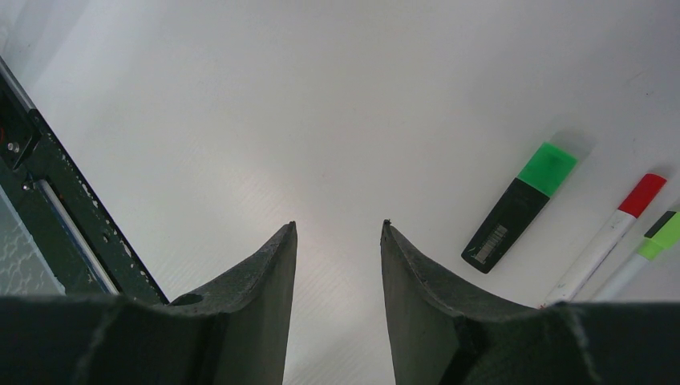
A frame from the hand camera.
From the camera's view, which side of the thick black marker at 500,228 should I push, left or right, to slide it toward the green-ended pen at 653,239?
left
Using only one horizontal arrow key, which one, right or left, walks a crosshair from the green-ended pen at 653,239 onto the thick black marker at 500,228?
left
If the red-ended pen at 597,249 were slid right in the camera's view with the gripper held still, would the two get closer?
no
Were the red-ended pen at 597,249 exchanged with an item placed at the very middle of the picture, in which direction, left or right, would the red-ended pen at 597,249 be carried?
left
